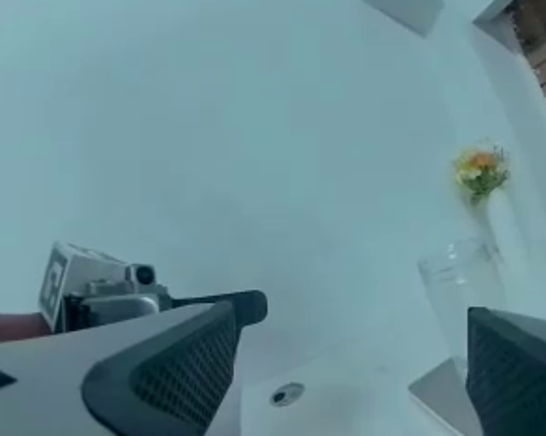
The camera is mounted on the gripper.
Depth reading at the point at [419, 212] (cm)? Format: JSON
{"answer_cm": 63.1}
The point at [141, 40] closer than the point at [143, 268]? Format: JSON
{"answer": false}
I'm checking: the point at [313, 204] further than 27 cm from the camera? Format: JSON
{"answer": true}
